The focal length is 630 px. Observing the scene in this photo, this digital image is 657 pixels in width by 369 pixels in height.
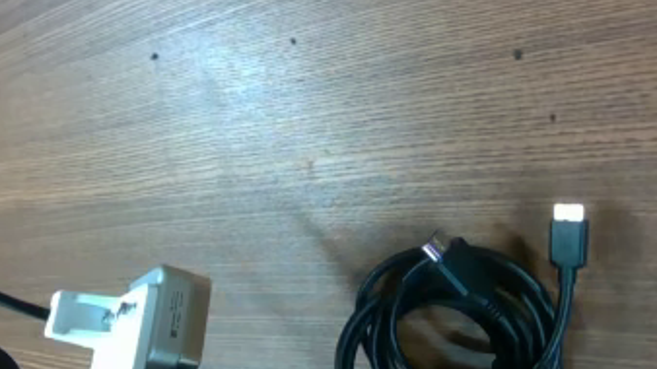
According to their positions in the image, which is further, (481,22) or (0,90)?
(0,90)

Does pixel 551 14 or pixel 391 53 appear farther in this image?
pixel 391 53

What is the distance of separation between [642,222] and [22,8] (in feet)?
1.400

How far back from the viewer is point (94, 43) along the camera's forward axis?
1.407ft

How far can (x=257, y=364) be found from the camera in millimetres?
395

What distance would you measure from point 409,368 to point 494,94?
0.482 ft

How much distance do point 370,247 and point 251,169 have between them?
3.45 inches

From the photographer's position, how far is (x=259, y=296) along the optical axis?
1.277 ft

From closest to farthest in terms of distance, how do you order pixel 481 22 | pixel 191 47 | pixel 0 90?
pixel 481 22
pixel 191 47
pixel 0 90

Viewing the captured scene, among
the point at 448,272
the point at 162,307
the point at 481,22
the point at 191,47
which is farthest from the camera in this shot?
the point at 191,47

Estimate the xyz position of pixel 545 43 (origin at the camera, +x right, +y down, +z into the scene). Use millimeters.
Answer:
(99, -64, 308)

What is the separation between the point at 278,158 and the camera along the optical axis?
37.5 cm

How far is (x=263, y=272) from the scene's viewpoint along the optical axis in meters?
0.387

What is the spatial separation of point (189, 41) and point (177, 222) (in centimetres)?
11.6

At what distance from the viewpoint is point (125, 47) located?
0.417 m

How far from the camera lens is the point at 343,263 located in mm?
362

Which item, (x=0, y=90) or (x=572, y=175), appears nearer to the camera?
(x=572, y=175)

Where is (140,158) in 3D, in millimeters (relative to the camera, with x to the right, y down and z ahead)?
(-128, -18, 420)

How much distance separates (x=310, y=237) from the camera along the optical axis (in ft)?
1.216

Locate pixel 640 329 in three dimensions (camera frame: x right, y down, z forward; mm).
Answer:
(143, 67, 300)

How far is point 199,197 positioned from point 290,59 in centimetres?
10.7

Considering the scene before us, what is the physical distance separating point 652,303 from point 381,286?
0.422 feet

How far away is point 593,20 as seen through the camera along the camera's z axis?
0.299m
